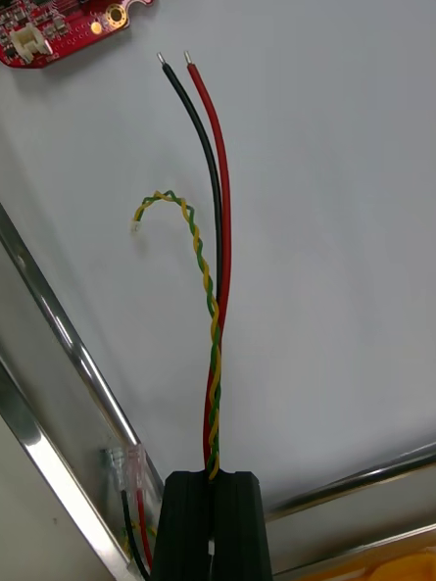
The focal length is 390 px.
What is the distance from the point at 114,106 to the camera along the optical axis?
12.7 cm

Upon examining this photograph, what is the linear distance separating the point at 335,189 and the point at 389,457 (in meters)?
0.124

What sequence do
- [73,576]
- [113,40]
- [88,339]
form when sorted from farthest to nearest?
[73,576] → [88,339] → [113,40]

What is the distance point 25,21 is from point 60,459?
140mm

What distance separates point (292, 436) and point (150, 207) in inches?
4.52

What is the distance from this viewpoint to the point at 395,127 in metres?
0.133

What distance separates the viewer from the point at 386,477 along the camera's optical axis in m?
0.172

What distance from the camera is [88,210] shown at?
0.137 m

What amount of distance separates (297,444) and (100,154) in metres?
0.143

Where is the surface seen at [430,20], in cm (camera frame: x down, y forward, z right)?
(-8.6, 12.4, 6.8)

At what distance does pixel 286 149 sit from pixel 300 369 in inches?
3.40

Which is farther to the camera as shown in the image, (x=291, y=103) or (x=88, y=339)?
(x=88, y=339)

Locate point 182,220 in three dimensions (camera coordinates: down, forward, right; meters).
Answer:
(-0.025, 0.139, -0.013)

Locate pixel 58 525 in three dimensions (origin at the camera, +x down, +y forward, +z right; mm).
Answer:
(116, 186, -79)

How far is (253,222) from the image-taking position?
0.141 m

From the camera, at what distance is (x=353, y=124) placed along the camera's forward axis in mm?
132

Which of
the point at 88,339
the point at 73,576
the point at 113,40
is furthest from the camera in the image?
the point at 73,576

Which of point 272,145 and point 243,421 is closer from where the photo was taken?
point 272,145

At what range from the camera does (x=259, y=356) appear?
0.157 m

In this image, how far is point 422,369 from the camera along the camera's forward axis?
16.2 cm

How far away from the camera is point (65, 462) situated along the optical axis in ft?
0.449

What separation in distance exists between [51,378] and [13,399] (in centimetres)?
1.6

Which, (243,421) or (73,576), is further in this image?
(73,576)
